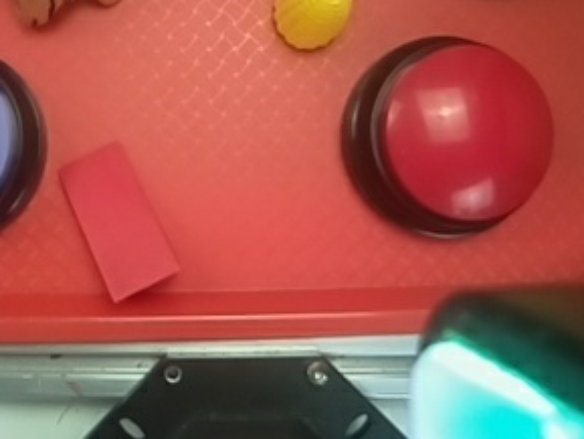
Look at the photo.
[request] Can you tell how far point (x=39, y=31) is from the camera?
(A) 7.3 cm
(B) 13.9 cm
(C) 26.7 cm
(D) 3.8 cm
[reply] (C)
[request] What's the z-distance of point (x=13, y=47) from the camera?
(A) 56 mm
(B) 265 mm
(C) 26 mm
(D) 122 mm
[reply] (B)
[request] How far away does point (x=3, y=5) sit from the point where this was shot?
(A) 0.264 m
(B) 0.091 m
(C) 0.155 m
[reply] (A)
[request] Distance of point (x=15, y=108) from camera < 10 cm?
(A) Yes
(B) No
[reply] (B)
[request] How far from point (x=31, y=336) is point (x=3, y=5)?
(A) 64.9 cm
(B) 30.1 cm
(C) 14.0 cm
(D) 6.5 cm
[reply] (C)
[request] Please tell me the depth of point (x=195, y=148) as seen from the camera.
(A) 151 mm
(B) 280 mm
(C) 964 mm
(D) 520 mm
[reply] (B)
